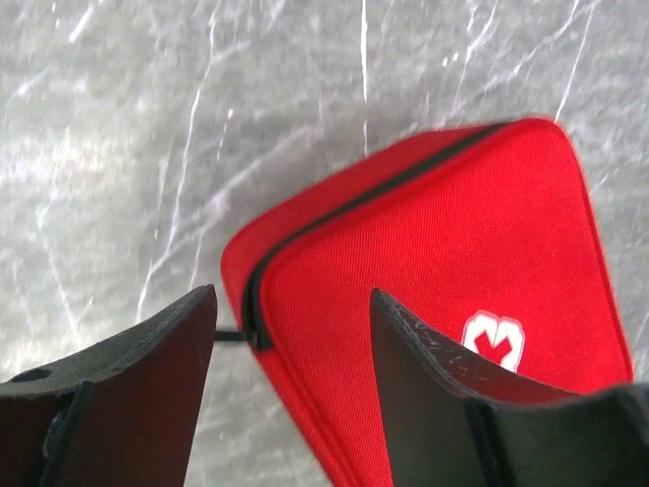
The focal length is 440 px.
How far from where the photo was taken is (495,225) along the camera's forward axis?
259mm

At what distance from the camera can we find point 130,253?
0.289 metres

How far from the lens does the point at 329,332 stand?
235 millimetres

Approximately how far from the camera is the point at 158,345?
0.303 feet

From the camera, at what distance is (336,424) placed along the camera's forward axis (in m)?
0.246

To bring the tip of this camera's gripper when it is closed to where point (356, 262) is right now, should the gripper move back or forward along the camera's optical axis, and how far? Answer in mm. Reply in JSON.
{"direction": "forward", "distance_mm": 85}

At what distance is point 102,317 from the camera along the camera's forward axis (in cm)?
29.0

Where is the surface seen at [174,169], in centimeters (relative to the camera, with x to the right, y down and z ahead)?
(-10.0, -4.9, 29.0)

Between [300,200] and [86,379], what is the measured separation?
0.218 m

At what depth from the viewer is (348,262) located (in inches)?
9.14

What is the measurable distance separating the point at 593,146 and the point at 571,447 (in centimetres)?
44.9

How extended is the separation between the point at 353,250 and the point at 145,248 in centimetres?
14.9

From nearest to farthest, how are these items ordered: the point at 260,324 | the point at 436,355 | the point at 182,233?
the point at 436,355 < the point at 260,324 < the point at 182,233

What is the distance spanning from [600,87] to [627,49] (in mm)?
44

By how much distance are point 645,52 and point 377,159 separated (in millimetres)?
307

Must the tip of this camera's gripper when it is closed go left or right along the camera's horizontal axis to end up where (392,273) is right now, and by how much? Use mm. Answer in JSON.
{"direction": "right", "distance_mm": 48}

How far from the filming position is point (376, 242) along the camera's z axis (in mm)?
235

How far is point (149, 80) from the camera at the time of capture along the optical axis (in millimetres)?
275

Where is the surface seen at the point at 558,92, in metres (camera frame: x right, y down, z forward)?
(0.205, -0.132, 0.388)

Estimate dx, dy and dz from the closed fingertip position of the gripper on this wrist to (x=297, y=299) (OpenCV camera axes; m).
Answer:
(-0.003, 0.011, 0.078)

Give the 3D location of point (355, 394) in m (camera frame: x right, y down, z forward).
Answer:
(0.017, 0.085, 0.248)

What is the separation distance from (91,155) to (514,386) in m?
0.279

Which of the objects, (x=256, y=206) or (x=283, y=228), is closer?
(x=283, y=228)

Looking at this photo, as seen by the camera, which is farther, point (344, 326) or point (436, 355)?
point (344, 326)

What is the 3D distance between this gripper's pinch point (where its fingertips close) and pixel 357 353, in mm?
107

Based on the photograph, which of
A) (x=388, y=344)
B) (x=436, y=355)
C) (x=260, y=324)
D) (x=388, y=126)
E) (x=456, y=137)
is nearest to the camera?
(x=436, y=355)

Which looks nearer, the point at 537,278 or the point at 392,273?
the point at 392,273
